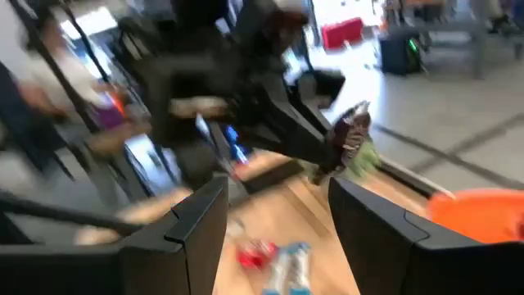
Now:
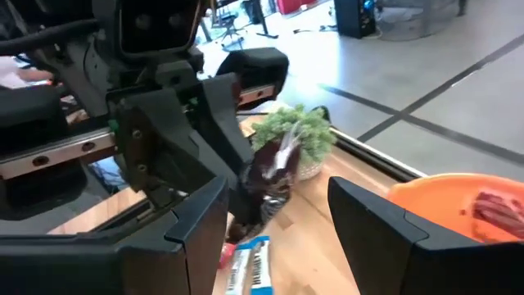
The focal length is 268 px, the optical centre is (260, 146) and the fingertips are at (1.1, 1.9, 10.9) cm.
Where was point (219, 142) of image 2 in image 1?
[308, 117]
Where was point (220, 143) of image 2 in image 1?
[310, 117]
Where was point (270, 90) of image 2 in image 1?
[327, 100]
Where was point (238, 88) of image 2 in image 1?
[315, 89]
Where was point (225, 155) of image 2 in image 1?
[315, 125]
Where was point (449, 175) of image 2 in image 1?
[489, 190]
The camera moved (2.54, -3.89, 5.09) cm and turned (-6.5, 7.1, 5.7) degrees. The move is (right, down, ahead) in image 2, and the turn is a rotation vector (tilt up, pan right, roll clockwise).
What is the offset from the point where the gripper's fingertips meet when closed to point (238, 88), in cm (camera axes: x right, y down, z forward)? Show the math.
Same point in image 1: (315, 89)
Lens distortion: small
Corrected for the turn = (315, 89) rotated by (6.5, -7.1, -5.7) degrees = (275, 54)
Disparity in x = 275 - 238 = 37 px
Pixels from centre = 275 - 260 = 15 px
Depth = (focal length * move right - pixels from centre * move ahead) / disparity = (268 * 2.54 - 15 * 5.09) / 37 = (680.72 - 76.35) / 37 = 604.37 / 37 = 16.3 cm
Right of the camera = (x - centre x) * depth / focal length = (238 - 260) * 16.3 / 268 = -1.3 cm
Down from the camera = (y - centre y) * depth / focal length = (88 - 146) * 16.3 / 268 = -3.5 cm
From the fingertips = (right, down, depth) - fingertips = (-1.3, -3.5, 16.3) - (1.1, 1.9, 10.9) = (-2.4, -5.4, 5.4) cm
Between the fingers? no
